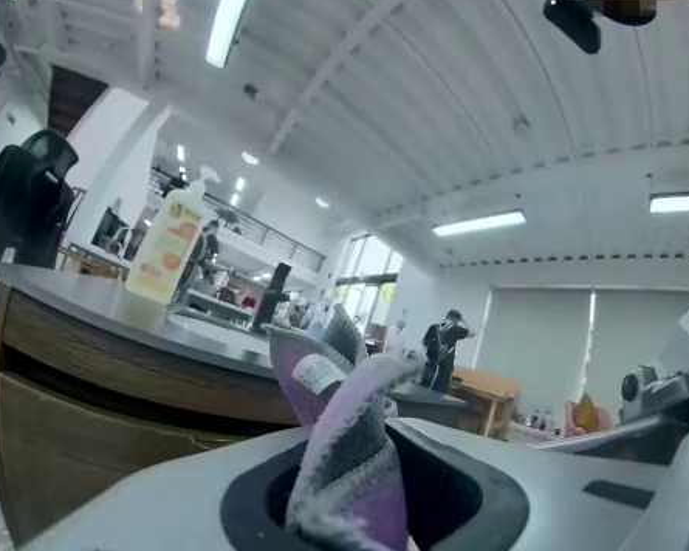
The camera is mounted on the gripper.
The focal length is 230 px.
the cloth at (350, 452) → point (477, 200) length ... 3.25 m
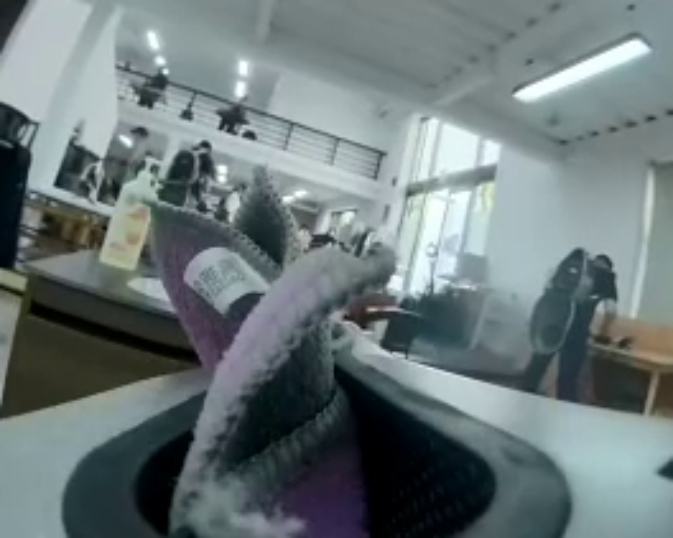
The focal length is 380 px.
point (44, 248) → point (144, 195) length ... 2.54 m
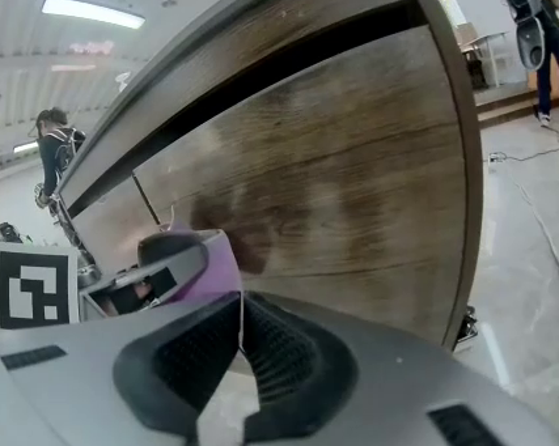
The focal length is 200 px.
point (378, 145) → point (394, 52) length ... 0.08 m
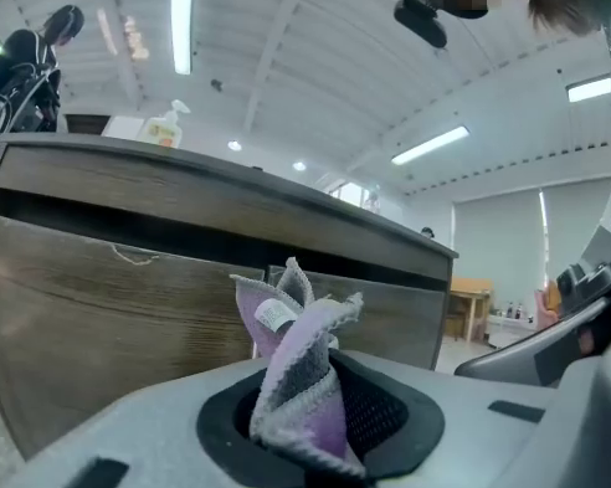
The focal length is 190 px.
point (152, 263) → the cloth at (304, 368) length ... 0.16 m
